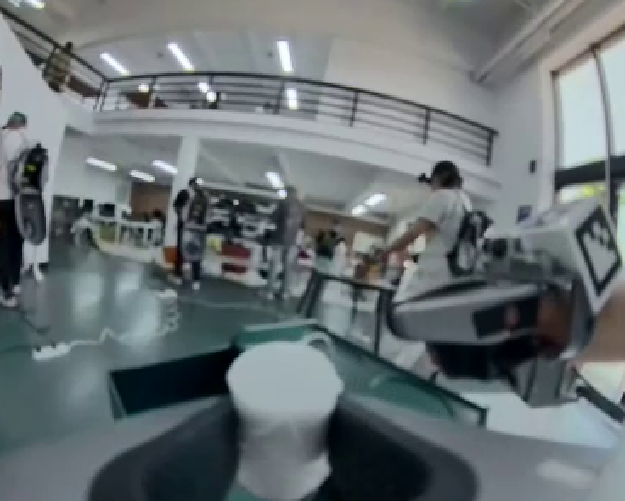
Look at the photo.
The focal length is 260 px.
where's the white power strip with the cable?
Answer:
it's lying on the green floor, over on the left.
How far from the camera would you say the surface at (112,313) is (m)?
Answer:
1.8
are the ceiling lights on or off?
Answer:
they're on
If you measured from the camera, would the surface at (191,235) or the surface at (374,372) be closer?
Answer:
surface at (374,372)
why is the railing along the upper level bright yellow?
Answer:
it's not yellow, it's black
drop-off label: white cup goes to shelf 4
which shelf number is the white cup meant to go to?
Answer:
the white cup should go to shelf 4.
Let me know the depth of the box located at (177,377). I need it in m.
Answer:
0.2
